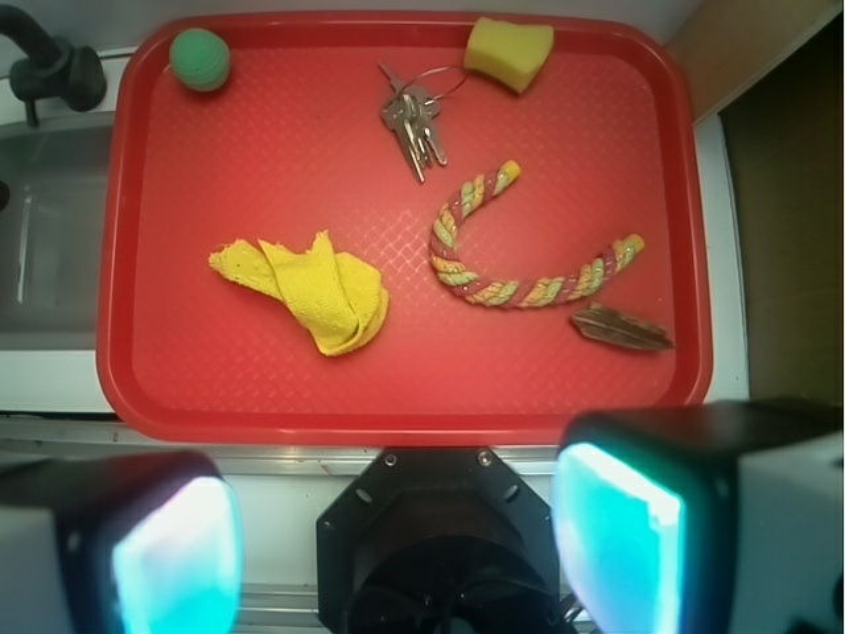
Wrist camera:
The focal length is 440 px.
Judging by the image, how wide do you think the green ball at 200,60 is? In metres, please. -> 0.042
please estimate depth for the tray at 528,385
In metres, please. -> 0.294
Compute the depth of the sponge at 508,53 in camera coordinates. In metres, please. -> 0.287
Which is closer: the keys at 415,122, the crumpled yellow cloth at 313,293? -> crumpled yellow cloth
